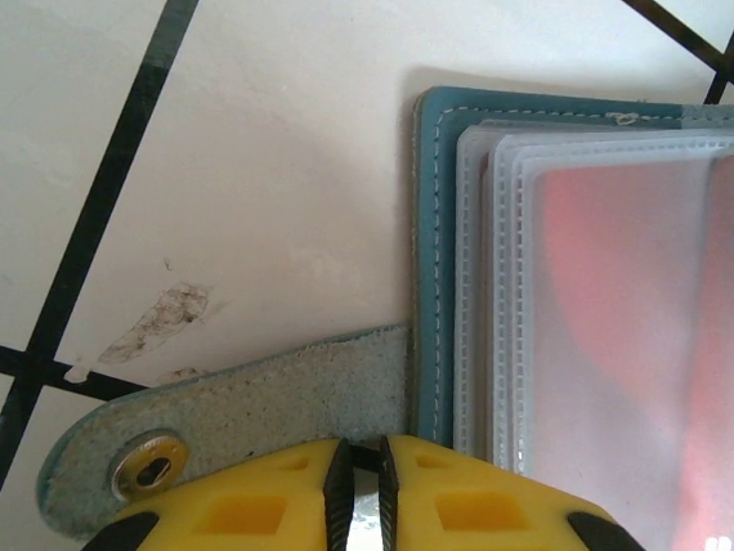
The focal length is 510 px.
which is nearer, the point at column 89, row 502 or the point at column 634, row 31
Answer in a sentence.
Comparing how far the point at column 89, row 502 and the point at column 634, row 31 are from the camera, the nearer is the point at column 89, row 502.
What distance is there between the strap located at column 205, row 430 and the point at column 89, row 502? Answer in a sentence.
The strap located at column 205, row 430 and the point at column 89, row 502 are 0.8 inches apart.
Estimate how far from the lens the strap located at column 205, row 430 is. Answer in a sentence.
The strap located at column 205, row 430 appears at a camera distance of 3.1 inches.
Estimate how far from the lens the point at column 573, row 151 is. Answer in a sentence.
From the lens, the point at column 573, row 151 is about 3.3 inches away.
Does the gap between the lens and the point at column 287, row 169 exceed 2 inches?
Yes.
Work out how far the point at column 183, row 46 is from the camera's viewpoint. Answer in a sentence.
The point at column 183, row 46 lies at roughly 2.9 inches from the camera.
